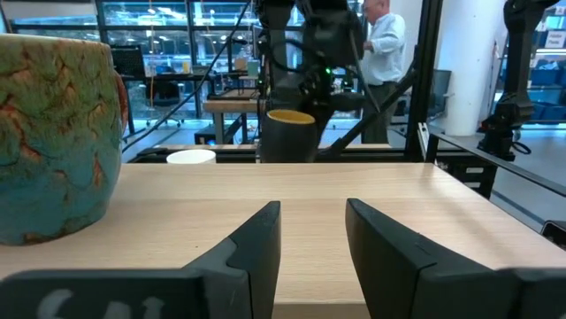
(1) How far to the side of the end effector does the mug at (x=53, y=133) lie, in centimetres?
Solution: left: 13
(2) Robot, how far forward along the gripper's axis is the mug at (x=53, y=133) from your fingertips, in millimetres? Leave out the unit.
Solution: 50
